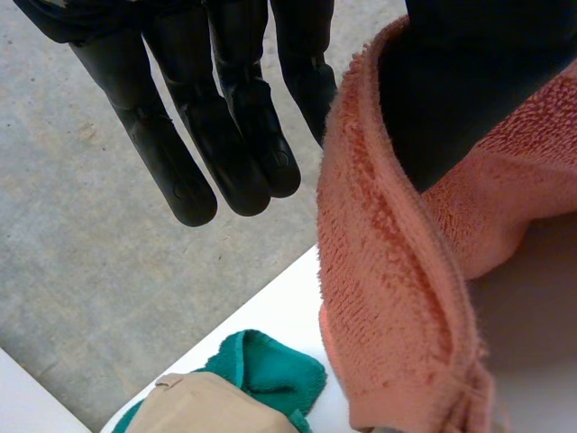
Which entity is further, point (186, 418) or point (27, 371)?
point (27, 371)

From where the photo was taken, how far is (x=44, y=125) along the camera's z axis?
1.830ft

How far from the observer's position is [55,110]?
0.560 m

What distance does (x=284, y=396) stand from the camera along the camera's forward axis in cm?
33.5

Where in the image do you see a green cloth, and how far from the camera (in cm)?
[261, 364], 37.2 cm

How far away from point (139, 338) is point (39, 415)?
0.181 meters

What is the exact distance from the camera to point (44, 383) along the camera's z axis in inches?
23.76

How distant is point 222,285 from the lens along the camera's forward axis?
0.677 m

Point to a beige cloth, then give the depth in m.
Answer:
[198, 406], 0.300 m

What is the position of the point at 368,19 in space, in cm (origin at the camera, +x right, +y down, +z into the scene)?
(15.3, -38.8, 68.1)

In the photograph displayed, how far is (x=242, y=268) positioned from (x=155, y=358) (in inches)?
9.07

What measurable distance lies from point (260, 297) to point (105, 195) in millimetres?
326

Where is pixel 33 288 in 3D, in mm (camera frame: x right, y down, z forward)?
(-424, 114, 582)

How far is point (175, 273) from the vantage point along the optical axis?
64.9cm

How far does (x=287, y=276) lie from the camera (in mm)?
675

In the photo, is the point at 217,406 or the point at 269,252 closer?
the point at 217,406

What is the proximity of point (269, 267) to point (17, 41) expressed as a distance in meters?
0.548

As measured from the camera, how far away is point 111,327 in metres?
0.625
